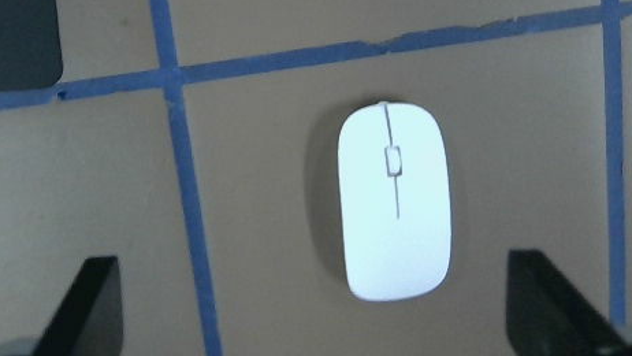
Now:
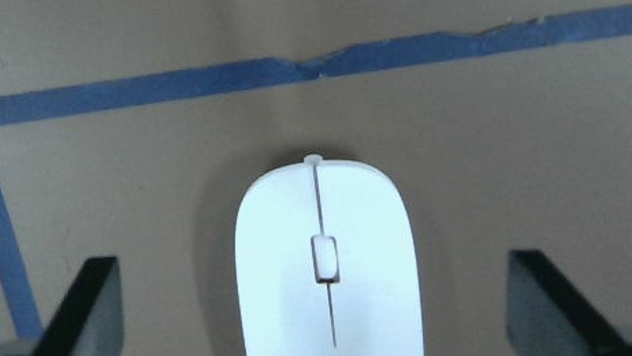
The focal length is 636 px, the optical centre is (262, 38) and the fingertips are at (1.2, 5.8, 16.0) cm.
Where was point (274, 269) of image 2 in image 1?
[362, 167]
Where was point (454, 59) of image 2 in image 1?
[465, 43]
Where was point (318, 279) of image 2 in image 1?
[388, 173]
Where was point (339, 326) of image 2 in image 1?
[401, 204]
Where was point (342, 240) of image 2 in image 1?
[403, 149]
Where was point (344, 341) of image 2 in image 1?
[403, 215]
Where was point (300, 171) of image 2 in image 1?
[377, 108]
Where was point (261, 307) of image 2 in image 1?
[354, 192]
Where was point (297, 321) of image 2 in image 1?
[375, 201]
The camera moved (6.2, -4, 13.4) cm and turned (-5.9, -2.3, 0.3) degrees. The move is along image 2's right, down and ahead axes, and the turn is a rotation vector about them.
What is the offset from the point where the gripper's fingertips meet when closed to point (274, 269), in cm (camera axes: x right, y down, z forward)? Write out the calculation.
Same point in image 1: (362, 167)
Lens distortion: small
With the camera's turn undone = (362, 167) rotated by (5.9, 2.3, -0.3) degrees = (387, 100)
Disparity in y = 100 - 269 = -169 px
Pixels from centre = 100 - 38 = 62 px
Depth = (focal length * move down - pixels from centre * move ahead) / disparity = (636 * (-4) - 62 * 13.4) / (-169) = (-2544 - 830.8) / (-169) = -3374.8 / (-169) = 20.0 cm
Right of the camera = (x - centre x) * depth / focal length = (274 - 262) * 20.0 / 636 = 0.4 cm
Down from the camera = (y - centre y) * depth / focal length = (269 - 38) * 20.0 / 636 = 7.3 cm
Offset = (right, down, depth) - fingertips = (0.4, 7.3, 20.0) - (1.2, 5.8, 16.0) = (-0.8, 1.5, 4.0) cm
Between the fingers? no
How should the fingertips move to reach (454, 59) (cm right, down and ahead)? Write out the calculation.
Same point in image 1: (465, 43)
Lens distortion: small
With the camera's turn undone = (465, 43) rotated by (5.9, 2.3, -0.3) degrees = (494, -24)
Disparity in y = -24 - 59 = -83 px
Pixels from centre = -24 - 38 = -62 px
Depth = (focal length * move down - pixels from centre * move ahead) / disparity = (636 * (-4) - (-62) * 13.4) / (-83) = (-2544 - (-830.8)) / (-83) = -1713.2 / (-83) = 20.6 cm
Right of the camera = (x - centre x) * depth / focal length = (454 - 262) * 20.6 / 636 = 6.2 cm
Down from the camera = (y - centre y) * depth / focal length = (59 - 38) * 20.6 / 636 = 0.7 cm
Offset = (right, down, depth) - fingertips = (6.2, 0.7, 20.6) - (1.2, 5.8, 16.0) = (5.0, -5.1, 4.6) cm
Between the fingers? no
